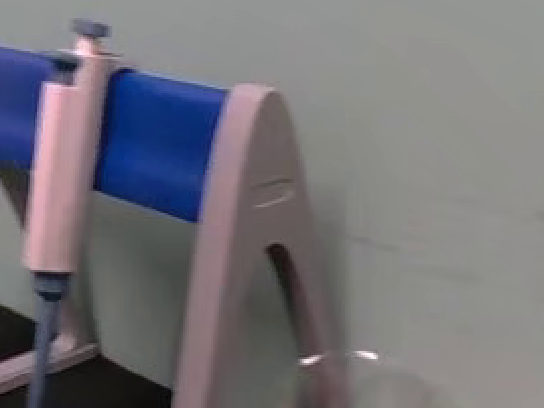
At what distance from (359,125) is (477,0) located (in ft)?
0.336

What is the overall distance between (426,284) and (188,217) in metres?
0.142

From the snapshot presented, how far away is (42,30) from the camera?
0.658 metres

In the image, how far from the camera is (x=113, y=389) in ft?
2.115

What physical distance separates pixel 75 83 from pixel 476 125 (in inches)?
8.31

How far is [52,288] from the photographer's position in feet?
1.493

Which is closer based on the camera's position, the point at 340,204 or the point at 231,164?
the point at 231,164

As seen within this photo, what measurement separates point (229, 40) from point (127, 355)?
301 mm

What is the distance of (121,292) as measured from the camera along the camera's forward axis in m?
0.667

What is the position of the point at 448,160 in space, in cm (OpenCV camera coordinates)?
(9.6, -2.4, 42.1)

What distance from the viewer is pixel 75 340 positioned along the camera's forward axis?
0.690m

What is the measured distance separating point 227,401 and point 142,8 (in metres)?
0.289

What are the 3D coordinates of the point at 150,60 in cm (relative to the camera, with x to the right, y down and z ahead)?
(-8.2, -9.9, 57.4)

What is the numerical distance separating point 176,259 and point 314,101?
195 millimetres

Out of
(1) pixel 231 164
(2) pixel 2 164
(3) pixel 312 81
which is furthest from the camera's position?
(2) pixel 2 164

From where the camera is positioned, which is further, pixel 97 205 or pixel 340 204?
pixel 97 205

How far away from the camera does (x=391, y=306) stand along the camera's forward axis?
0.469m

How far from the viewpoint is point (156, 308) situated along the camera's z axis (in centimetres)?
63.8

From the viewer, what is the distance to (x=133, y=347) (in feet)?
2.209

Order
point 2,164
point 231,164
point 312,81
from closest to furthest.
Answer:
point 231,164 → point 312,81 → point 2,164

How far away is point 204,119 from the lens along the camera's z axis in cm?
41.1

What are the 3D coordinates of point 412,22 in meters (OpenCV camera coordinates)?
(0.076, -0.097, 0.419)
